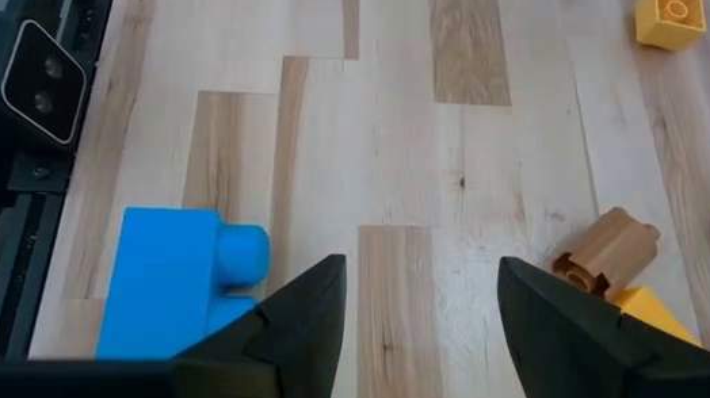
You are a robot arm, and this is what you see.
Which of the chunky blue plastic block seen at (x=190, y=256) or the yellow block seen at (x=670, y=8) could the wrist camera touch with a longer straight move? Answer: the yellow block
Would pulling the chunky blue plastic block seen at (x=190, y=256) toward the yellow block seen at (x=670, y=8) mean dragging it to the left in the image? Answer: no
Relative to the yellow block seen at (x=670, y=8), which way, left or right in the camera view, is the gripper's sideways misalignment? Answer: left
Shifting the gripper to the camera's right: is that moving closer to the chunky blue plastic block seen at (x=190, y=256)? Answer: no
If the image is read out row by row starting from the top, is the yellow block seen at (x=670, y=8) reached before the chunky blue plastic block seen at (x=190, y=256)? Answer: yes
